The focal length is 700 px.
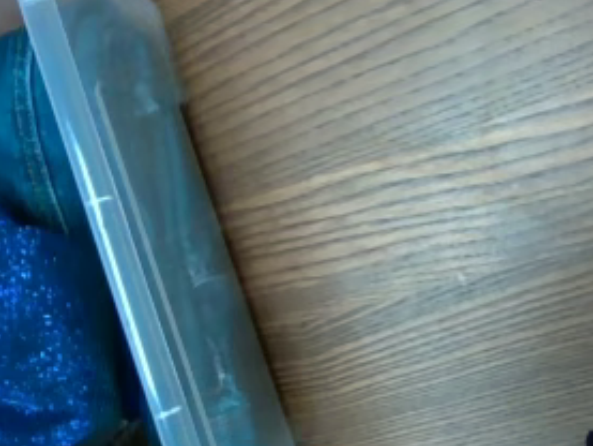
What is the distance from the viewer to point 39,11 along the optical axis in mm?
270

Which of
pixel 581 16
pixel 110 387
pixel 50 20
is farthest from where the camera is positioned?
pixel 581 16

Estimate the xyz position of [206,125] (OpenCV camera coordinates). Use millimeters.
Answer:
(-49, -55, 393)

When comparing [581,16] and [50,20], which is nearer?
[50,20]

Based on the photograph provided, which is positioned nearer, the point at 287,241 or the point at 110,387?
the point at 110,387

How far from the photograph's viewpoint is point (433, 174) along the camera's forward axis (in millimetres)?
351

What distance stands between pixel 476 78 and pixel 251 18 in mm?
128

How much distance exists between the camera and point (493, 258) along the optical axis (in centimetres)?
34.2

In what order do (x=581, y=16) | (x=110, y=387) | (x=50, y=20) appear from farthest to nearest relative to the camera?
(x=581, y=16) → (x=110, y=387) → (x=50, y=20)

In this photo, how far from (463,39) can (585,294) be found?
0.461 ft

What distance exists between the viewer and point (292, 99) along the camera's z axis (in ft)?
1.232

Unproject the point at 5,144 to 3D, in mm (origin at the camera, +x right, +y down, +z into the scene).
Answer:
(-138, -38, 346)

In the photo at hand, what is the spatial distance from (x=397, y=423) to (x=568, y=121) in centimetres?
17.7

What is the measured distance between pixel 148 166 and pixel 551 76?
0.652 feet

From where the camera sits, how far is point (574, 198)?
328 mm

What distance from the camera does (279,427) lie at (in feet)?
1.209

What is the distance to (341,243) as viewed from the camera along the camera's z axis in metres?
0.369

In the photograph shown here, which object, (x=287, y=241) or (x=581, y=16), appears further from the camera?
(x=287, y=241)

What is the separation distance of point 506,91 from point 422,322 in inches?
4.91

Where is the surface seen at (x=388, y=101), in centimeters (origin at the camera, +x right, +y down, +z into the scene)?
(4.9, -6.3, 35.8)

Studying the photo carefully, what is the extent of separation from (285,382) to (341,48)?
18.2cm

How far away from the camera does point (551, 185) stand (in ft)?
1.086

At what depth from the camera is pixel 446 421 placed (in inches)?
13.92
